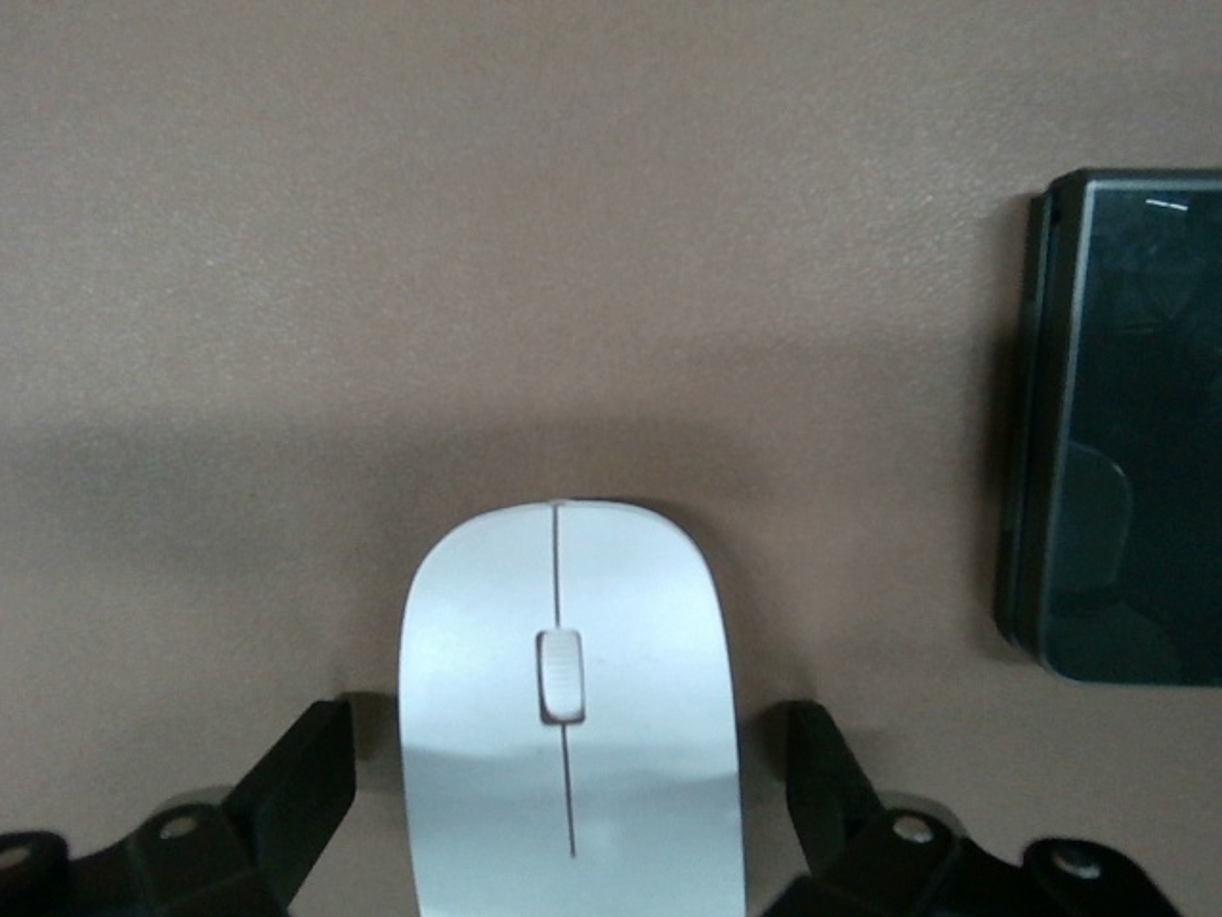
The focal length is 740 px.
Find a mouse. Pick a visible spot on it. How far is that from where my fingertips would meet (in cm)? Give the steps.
Where the fingertips would meet: at (570, 746), depth ≈ 16.4 cm
Mouse: at (569, 740), depth ≈ 11.9 cm
Forward = object depth - fingertip depth = 11.9 - 16.4 = -4.5 cm
Right of the fingertips ≈ 0.3 cm
Down from the fingertips ≈ -1.8 cm
Distance = sqrt(forward^2 + right^2 + down^2) = sqrt((-4.5)^2 + 0.3^2 + (-1.8)^2) = 4.9 cm
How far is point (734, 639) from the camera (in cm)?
13.6
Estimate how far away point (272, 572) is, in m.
0.139
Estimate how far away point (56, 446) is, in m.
0.137
